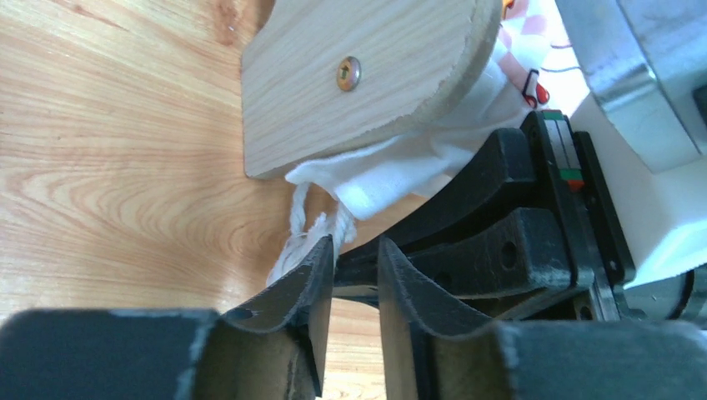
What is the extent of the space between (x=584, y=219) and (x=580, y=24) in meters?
0.058

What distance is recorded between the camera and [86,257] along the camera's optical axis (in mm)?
152

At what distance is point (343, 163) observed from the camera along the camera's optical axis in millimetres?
142

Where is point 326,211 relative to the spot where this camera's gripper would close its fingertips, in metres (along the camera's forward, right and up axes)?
(0.081, -0.020, 0.013)

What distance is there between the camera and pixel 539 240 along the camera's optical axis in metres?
0.099

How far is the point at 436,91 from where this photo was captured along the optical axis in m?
0.102

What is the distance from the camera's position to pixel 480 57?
0.098m

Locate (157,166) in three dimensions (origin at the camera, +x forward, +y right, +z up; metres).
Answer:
(0.174, -0.098, 0.018)

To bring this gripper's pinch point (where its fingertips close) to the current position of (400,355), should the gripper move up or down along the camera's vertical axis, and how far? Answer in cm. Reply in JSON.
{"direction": "down", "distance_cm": 2.0}

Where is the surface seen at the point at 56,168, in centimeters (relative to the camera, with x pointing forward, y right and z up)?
(14.9, -12.7, 1.5)

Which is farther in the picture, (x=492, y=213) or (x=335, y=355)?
(x=335, y=355)

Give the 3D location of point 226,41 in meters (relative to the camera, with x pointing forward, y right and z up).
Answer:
(0.202, -0.076, 0.092)

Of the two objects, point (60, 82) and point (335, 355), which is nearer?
point (60, 82)

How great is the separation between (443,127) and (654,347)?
0.113 m

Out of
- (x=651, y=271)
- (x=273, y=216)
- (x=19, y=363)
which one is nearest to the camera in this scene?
(x=19, y=363)

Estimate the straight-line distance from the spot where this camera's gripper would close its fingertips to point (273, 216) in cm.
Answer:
7.9

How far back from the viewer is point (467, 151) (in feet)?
0.471

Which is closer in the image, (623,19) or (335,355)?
(623,19)

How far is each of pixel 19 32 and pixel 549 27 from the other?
214mm

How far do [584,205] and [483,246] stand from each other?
0.032 m

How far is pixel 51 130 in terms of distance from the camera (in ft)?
0.489

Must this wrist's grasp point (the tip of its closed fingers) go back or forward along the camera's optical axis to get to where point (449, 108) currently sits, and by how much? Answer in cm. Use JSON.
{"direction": "back", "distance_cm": 4.1}

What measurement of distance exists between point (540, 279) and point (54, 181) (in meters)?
0.185

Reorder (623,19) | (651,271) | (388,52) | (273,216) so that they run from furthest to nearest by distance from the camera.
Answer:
(273,216) > (388,52) > (651,271) > (623,19)

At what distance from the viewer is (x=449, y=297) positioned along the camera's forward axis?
0.087m

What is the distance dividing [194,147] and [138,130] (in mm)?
26

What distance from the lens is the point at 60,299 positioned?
0.478 feet
